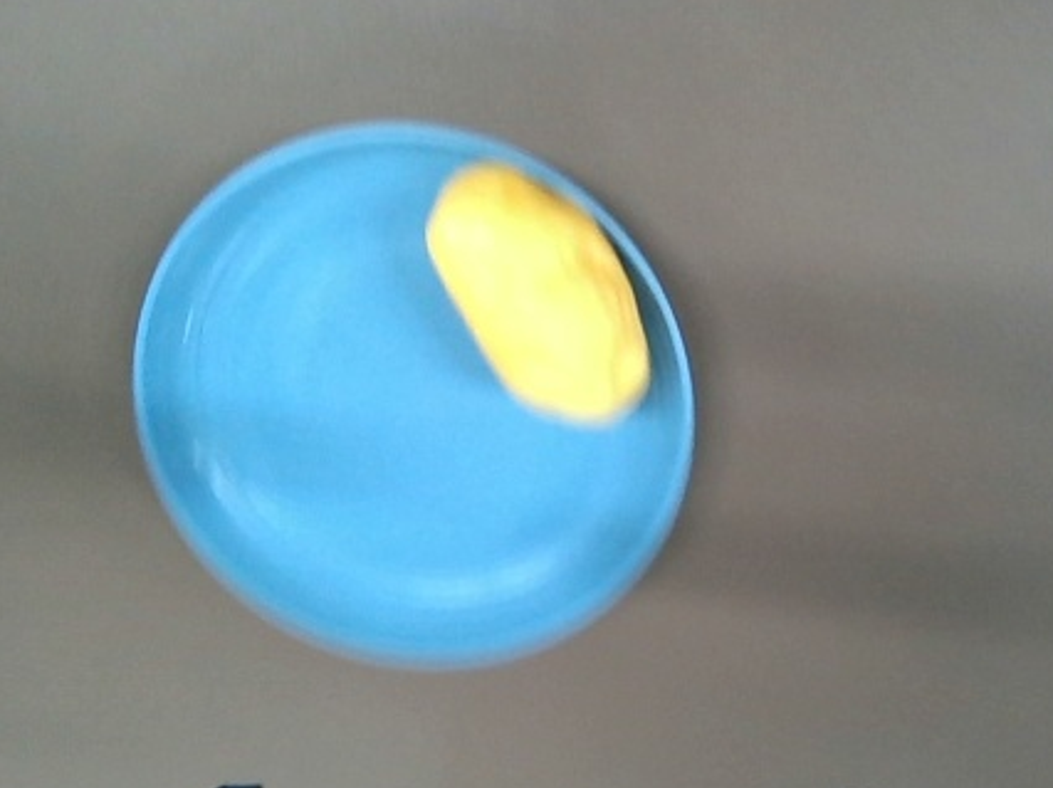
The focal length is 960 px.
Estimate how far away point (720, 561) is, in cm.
38.8
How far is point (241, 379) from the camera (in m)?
0.35
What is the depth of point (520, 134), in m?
0.33
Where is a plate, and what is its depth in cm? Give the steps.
Pixel: (347, 463)
Edge pixels: (134, 395), (693, 395)
Size in the image = 693 - 134 = 559 px
True size: about 20.1 cm
Depth = focal length * true size / size in the image = 960 * 20.1 / 559 = 34.5 cm
